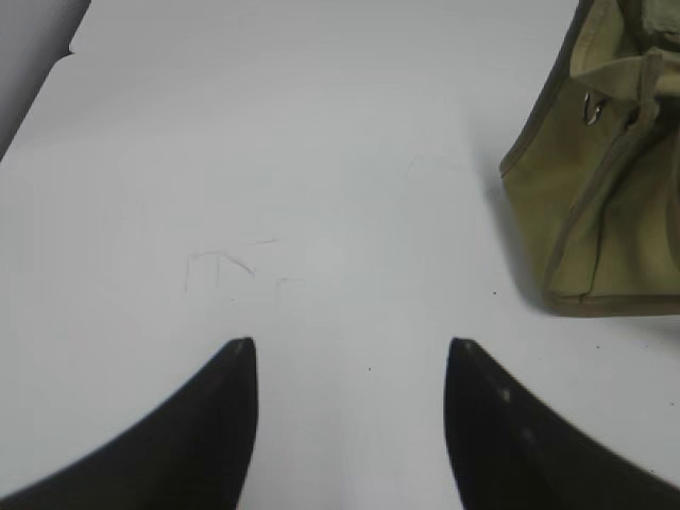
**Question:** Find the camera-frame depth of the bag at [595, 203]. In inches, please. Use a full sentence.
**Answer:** From where the picture was taken, the bag at [595, 203] is about 13.0 in away.

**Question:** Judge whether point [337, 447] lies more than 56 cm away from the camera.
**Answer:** No

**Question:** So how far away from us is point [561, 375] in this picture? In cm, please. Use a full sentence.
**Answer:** Measured from the camera, point [561, 375] is 36.1 cm away.

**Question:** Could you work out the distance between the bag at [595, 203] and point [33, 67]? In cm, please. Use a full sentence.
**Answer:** A straight line from the bag at [595, 203] to point [33, 67] would be 58.7 cm long.

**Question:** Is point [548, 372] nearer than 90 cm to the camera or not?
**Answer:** Yes

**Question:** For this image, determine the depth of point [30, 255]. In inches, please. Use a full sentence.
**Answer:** The depth of point [30, 255] is 16.7 in.

